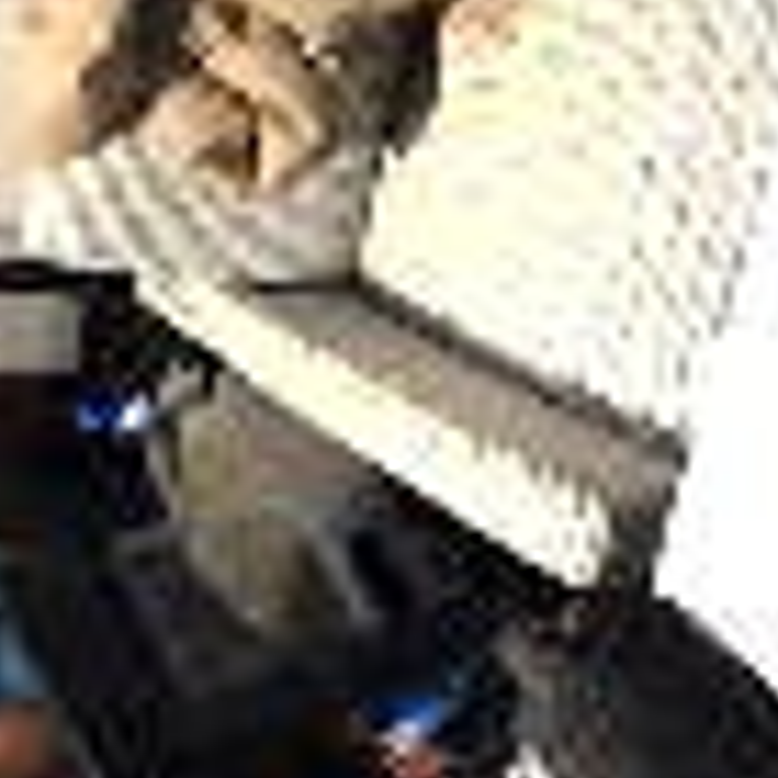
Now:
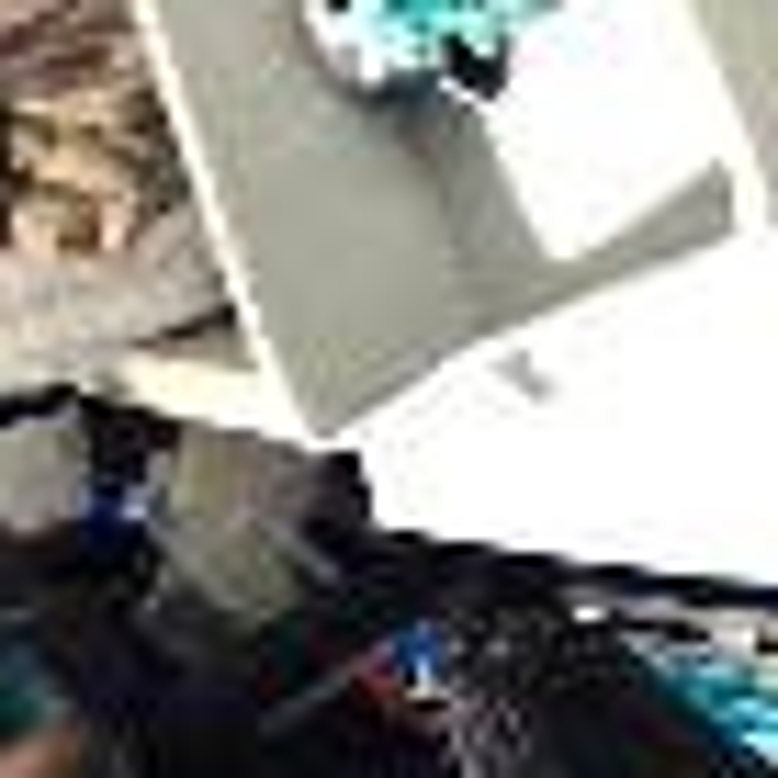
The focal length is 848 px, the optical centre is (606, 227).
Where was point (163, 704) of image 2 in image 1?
[162, 733]
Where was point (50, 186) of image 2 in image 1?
[216, 80]
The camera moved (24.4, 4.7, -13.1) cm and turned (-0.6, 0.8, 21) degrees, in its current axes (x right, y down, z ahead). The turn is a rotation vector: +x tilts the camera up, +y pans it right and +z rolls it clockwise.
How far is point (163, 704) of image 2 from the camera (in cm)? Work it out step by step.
Same point in image 1: (162, 733)
Lens distortion: too large to triangulate
Depth by eye ≈ 74.1 cm
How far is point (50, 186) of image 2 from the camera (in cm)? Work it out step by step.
Same point in image 1: (216, 80)
Lens distortion: too large to triangulate
Depth by eye ≈ 91.1 cm
